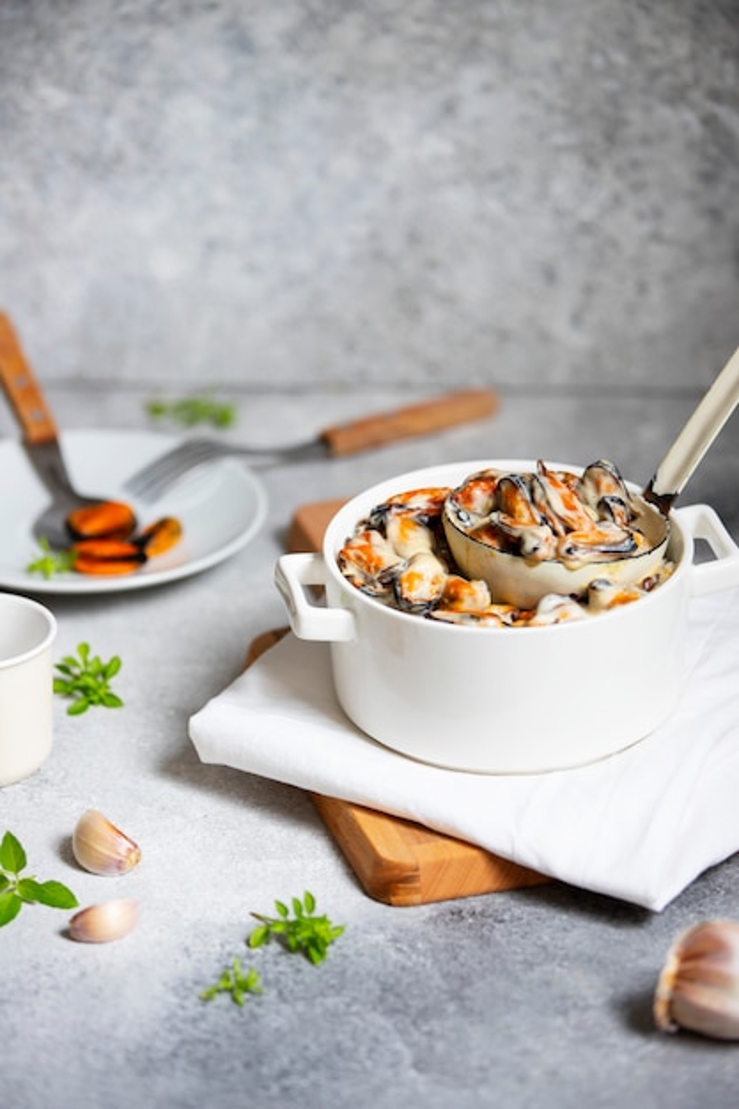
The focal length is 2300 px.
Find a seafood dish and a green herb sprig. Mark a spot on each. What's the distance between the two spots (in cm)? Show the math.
Seafood dish: at (507, 528), depth ≈ 81.8 cm
Green herb sprig: at (296, 929), depth ≈ 79.3 cm
Difference in the image plane ≈ 15.7 cm
Depth difference = 81.8 - 79.3 = 2.5 cm
Total distance = √(difference in the image plane² + depth difference²) = √(15.7² + 2.5²) = 15.9 cm
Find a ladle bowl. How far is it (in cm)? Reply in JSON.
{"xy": [553, 571], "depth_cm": 81.3}
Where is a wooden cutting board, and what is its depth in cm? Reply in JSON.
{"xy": [385, 837], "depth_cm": 81.8}
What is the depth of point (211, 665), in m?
0.980
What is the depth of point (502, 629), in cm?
79.4
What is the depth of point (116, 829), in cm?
84.0
